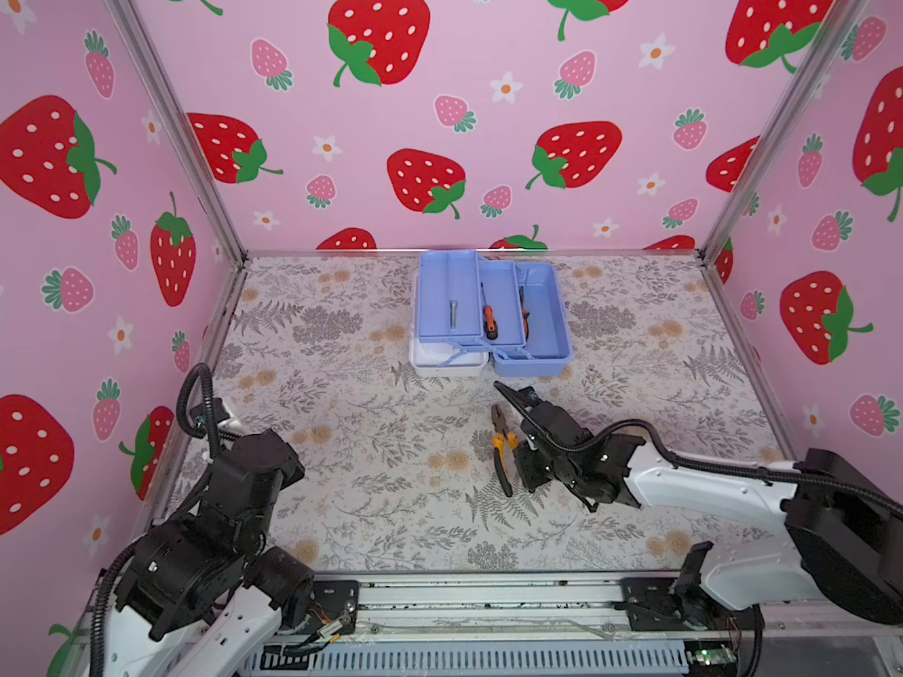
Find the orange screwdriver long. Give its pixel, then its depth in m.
(490, 319), 0.999 m
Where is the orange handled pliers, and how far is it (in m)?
(526, 315), 1.108 m
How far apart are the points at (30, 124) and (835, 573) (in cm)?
104.2
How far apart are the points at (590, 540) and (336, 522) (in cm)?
42.6
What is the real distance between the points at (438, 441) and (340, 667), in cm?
37.0
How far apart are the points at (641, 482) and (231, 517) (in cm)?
45.0
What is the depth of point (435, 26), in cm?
87.9
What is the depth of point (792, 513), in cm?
44.9
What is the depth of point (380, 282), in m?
1.187
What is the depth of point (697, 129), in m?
1.027
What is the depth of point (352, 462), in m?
0.906
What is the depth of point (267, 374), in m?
1.030
